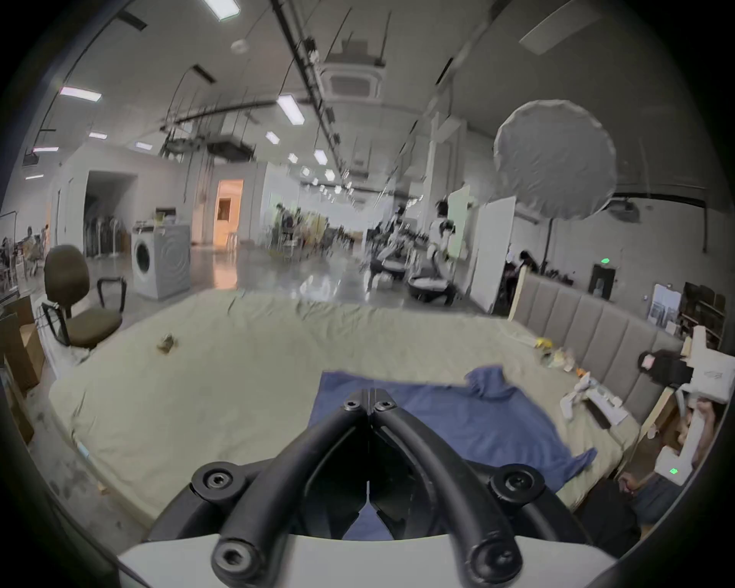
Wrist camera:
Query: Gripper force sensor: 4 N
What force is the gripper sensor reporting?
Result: 4 N
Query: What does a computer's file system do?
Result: It organizes how files are stored, named and found on a storage device.
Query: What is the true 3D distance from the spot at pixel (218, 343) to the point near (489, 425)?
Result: A string stretched from the spot at pixel (218, 343) to the point near (489, 425) would measure 0.82 m.
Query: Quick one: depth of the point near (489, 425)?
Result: As far as I can tell, the point near (489, 425) is 0.43 m from the camera.
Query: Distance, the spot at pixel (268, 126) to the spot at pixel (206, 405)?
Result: The 3D distance between the spot at pixel (268, 126) and the spot at pixel (206, 405) comes to 8.39 m.
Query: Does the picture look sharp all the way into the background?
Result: No, the far background looks soft and smeared, with little fine detail.
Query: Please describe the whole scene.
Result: A black gripper points out over a large bed with a pale greenish-yellow cover and a blue cloth lying on it. The bed is in a big open indoor space with a shiny floor, a white front-loading machine, an office chair and various equipment. Someone is partly visible at the right edge.
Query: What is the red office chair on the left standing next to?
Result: The chair isn't red; it's a dark olive-brown, and it's beside the bed.
